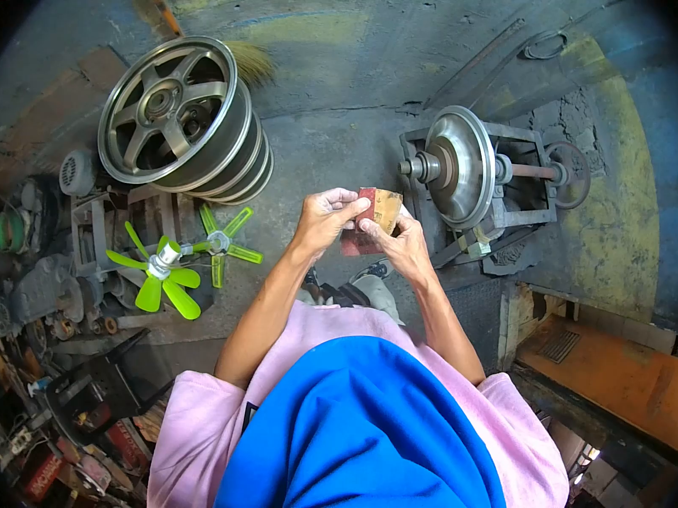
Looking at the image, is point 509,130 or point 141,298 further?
point 509,130

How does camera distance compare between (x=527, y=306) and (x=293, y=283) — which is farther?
(x=527, y=306)

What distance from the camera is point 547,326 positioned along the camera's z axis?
1.460 m

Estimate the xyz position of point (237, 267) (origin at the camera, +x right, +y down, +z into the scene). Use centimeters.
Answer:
(-54.2, 7.0, 131.2)

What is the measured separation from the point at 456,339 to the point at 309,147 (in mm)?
1219

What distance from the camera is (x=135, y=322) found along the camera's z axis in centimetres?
92.0

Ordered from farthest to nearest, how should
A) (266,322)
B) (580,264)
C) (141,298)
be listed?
(580,264), (141,298), (266,322)

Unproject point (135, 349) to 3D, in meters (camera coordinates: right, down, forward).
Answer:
(-1.439, 0.653, 1.320)

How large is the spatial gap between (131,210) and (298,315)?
146.3cm

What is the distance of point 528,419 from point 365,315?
1.061ft

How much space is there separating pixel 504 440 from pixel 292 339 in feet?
1.029

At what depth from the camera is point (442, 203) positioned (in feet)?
2.330

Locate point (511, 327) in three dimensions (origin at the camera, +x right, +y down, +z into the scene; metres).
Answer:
(1.174, 0.491, 1.438)

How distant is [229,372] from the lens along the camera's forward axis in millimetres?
326

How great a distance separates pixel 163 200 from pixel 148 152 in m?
0.347

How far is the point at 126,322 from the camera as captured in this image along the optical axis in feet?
2.962

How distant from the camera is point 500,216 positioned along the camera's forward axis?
0.742m

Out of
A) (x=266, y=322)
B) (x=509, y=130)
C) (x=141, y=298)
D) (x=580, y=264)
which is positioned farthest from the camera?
(x=580, y=264)

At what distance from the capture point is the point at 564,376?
0.947m

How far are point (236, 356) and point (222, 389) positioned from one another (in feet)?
0.216

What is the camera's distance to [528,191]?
1109mm

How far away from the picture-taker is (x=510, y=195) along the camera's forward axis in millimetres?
1272

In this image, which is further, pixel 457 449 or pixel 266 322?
pixel 266 322
